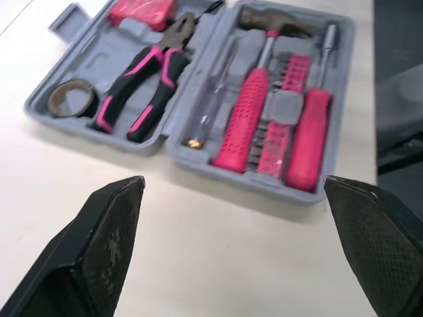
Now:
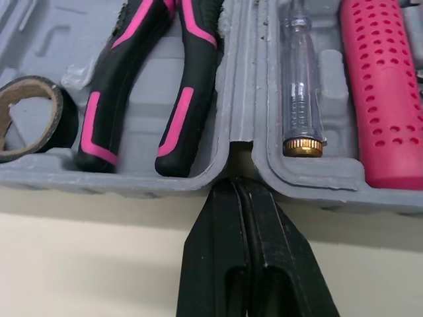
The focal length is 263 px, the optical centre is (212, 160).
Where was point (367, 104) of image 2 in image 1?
[228, 132]
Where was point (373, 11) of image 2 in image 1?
[249, 91]
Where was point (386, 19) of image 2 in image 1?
[253, 96]
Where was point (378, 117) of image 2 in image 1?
[228, 139]
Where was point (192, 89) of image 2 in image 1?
[153, 106]
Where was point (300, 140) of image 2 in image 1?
[191, 140]
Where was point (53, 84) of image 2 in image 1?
[91, 86]
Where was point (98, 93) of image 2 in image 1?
[111, 96]
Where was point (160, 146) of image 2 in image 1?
[130, 127]
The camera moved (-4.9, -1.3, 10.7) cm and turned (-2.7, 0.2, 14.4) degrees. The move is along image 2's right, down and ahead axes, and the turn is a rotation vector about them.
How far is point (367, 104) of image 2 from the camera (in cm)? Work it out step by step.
In image 1: (228, 132)
Lens distortion: small
With the camera's turn undone = (228, 132) rotated by (2.7, -0.2, -14.4) degrees = (218, 117)
Parallax in x = 218 - 367 = -149 px
Pixels from centre = 218 - 212 = 6 px
Depth = (focal length * move right - pixels from centre * move ahead) / parallax = (263 * (-4.9) - 6 * 10.7) / (-149) = (-1288.7 - 64.2) / (-149) = -1352.9 / (-149) = 9.1 cm
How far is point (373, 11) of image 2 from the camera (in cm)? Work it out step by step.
In image 1: (249, 91)
Lens distortion: small
With the camera's turn undone = (249, 91) rotated by (2.7, -0.2, -14.4) degrees = (228, 71)
Parallax in x = 228 - 373 = -145 px
Pixels from centre = 228 - 212 = 16 px
Depth = (focal length * move right - pixels from centre * move ahead) / parallax = (263 * (-4.9) - 16 * 10.7) / (-145) = (-1288.7 - 171.2) / (-145) = -1459.9 / (-145) = 10.1 cm
